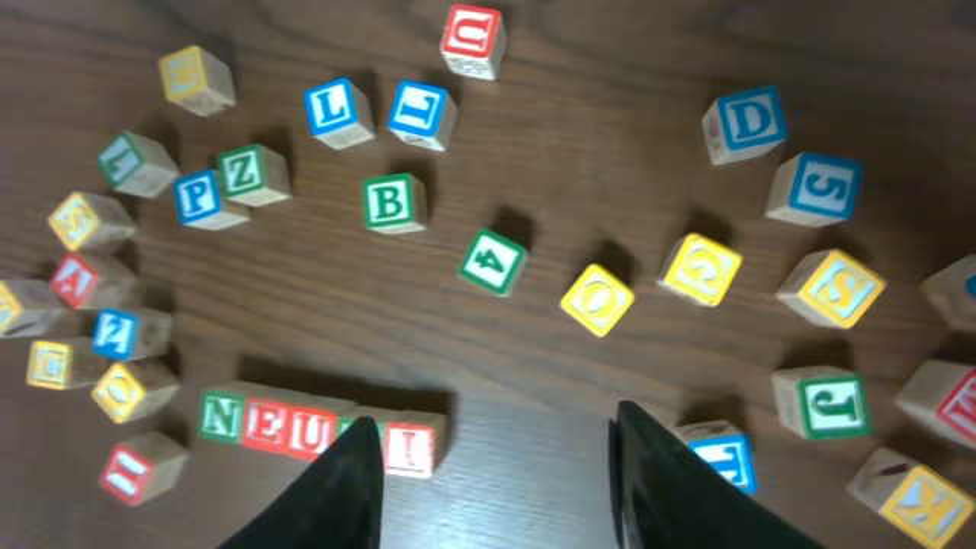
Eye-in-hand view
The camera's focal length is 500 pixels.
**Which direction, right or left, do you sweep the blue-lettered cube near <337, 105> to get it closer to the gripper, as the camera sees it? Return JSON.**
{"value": "right"}

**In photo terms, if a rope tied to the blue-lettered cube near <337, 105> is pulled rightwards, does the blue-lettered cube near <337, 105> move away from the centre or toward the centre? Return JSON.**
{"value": "toward the centre"}

